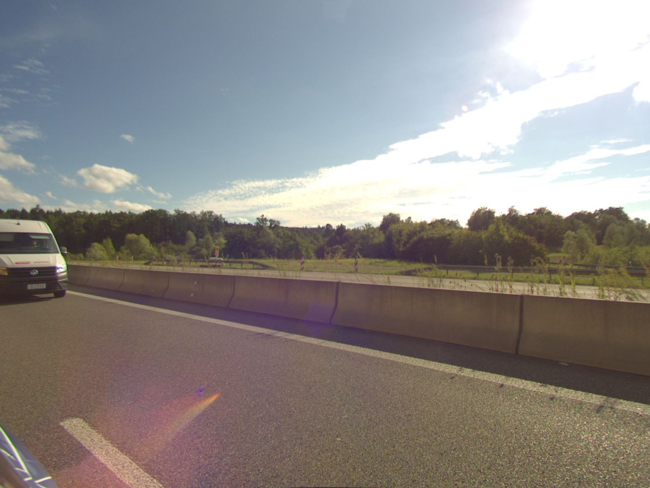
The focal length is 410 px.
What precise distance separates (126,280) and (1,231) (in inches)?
170

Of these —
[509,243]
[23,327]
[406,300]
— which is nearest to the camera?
[406,300]

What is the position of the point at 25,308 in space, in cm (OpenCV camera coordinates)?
(-814, 170, 1118)

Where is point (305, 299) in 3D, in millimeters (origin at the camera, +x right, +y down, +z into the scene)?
(-405, 1148, 8662)

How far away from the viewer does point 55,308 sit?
11094 mm

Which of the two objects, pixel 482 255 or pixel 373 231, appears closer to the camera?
pixel 482 255

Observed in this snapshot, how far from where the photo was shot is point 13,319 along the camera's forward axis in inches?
361

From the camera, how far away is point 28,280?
13.3m

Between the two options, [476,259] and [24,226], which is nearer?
[24,226]

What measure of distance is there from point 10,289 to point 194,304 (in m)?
6.53

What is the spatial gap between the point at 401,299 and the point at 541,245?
35.3 meters

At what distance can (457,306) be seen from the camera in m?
6.40

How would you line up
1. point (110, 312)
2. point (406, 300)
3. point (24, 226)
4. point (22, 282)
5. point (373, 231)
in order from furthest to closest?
point (373, 231), point (24, 226), point (22, 282), point (110, 312), point (406, 300)

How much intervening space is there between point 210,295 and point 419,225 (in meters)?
47.2

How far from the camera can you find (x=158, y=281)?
1330 cm

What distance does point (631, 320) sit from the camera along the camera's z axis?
489 cm

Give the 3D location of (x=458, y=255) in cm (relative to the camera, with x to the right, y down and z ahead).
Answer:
(1354, 116, 4094)

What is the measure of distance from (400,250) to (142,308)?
42.1m

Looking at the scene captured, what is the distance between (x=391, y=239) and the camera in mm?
58372

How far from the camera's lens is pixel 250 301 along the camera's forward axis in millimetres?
9829

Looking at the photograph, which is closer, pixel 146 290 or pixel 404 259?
pixel 146 290

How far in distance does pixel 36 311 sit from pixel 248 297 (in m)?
5.59

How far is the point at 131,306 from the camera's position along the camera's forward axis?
11280 millimetres
